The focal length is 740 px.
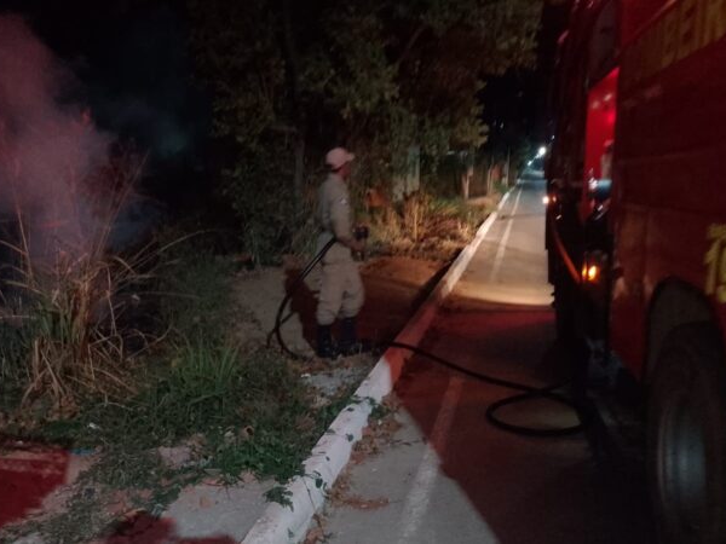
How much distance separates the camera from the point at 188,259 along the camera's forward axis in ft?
29.7

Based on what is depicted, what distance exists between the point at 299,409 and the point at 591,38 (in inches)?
146

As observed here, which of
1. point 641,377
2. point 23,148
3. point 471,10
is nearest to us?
point 641,377

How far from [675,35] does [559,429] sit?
2.83 m

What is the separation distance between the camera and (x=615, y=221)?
15.6ft

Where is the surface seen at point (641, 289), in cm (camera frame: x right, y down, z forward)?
(149, 9, 398)

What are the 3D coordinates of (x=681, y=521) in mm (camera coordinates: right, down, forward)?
(1467, 1151, 3429)

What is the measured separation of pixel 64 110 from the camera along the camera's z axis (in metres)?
9.99

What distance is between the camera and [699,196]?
3.14m

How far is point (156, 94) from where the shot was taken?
13440 millimetres

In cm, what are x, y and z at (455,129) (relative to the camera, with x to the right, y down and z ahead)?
(166, -255, 1328)

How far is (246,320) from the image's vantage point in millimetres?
7801

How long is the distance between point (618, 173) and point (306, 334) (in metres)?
3.86

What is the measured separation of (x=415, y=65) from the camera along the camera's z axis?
12399mm

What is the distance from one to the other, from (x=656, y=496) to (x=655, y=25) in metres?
2.44

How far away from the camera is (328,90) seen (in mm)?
10244

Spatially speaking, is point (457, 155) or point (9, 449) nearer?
point (9, 449)

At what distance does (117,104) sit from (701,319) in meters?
12.0

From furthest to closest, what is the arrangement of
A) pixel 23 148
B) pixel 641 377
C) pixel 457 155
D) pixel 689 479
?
pixel 457 155
pixel 23 148
pixel 641 377
pixel 689 479

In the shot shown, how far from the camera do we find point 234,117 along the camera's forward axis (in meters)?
10.4

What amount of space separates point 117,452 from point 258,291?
4854 mm

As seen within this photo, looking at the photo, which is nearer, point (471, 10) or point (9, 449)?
point (9, 449)

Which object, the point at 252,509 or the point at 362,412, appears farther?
the point at 362,412
